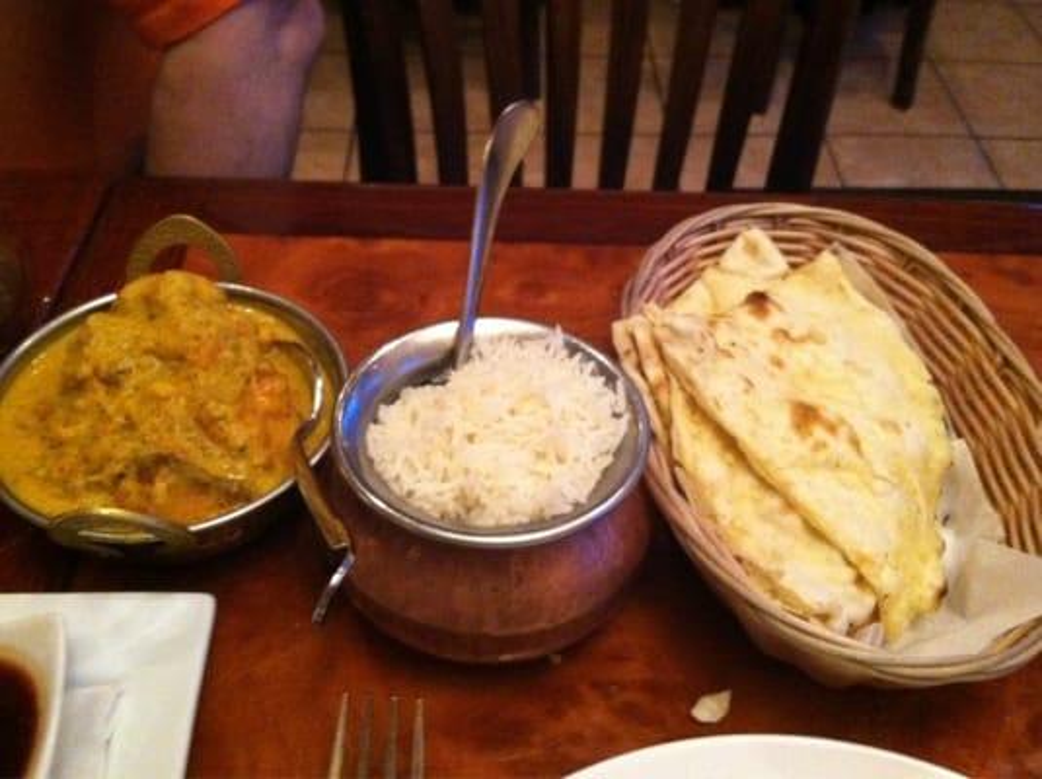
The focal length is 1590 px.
[request] how wide the metal serving bowl at pixel [468, 561] is, in m? No need to be exact.
[reply] 0.12 metres
[request] Looking at the picture, what's the actual width of the wicker basket, in m? No need to be exact.
[reply] 0.16 metres
